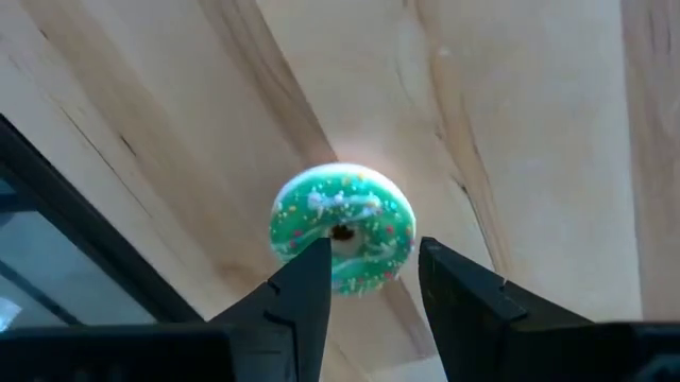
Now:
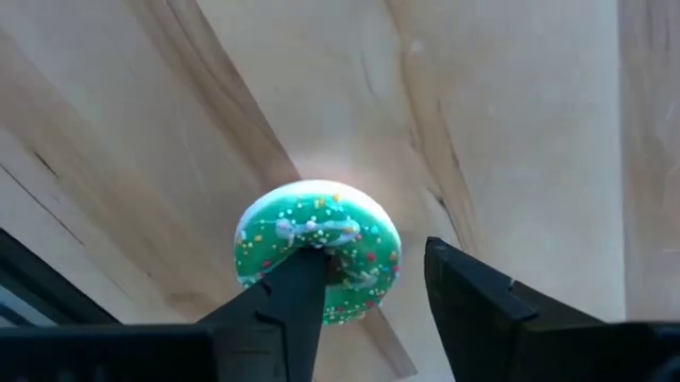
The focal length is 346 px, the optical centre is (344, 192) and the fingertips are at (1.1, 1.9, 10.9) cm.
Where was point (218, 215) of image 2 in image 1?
[261, 189]
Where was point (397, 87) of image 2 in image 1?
[427, 86]
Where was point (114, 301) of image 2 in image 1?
[172, 272]
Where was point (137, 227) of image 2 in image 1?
[196, 202]
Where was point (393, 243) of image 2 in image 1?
[409, 219]
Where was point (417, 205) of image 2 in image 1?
[440, 189]
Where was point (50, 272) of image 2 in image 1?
[124, 243]
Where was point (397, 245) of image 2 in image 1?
[412, 221]
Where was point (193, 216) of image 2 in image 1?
[241, 191]
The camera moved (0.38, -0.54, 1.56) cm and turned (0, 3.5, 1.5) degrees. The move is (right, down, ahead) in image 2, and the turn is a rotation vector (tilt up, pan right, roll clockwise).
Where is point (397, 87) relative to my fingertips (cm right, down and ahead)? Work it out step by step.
Same point in image 1: (427, 86)
Lens distortion: small
Without the rotation = (427, 86) rotated by (0, -3.5, -1.5) degrees = (402, 85)
Shift in x = 402 - 397 = 5 px, too small to triangulate
Depth by eye ≈ 9.1 cm
Right of the camera = (x - centre x) * depth / focal length = (397 - 344) * 9.1 / 346 = 1.4 cm
Down from the camera = (y - centre y) * depth / focal length = (87 - 192) * 9.1 / 346 = -2.8 cm
Offset = (right, down, depth) - fingertips = (1.4, -2.8, 9.1) - (1.1, 1.9, 10.9) = (0.3, -4.7, -1.8) cm
Would closing now pinch that exact spot? no
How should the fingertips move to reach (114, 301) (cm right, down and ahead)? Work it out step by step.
Same point in image 1: (172, 272)
Lens distortion: small
Without the rotation = (172, 272) rotated by (0, -3.5, -1.5) degrees = (147, 280)
Shift in x = 147 - 114 = 33 px
Pixels from centre = 147 - 344 = -197 px
Depth = (focal length * move right - pixels from centre * move ahead) / shift = (346 * 0.38 - (-197) * 1.56) / 33 = (131.48 - (-307.32)) / 33 = 438.8 / 33 = 13.3 cm
Right of the camera ≈ -9.0 cm
Down from the camera ≈ 4.3 cm
Offset = (right, down, depth) - fingertips = (-9.0, 4.3, 13.3) - (1.1, 1.9, 10.9) = (-10.1, 2.4, 2.4) cm
Would closing now pinch that exact spot? no
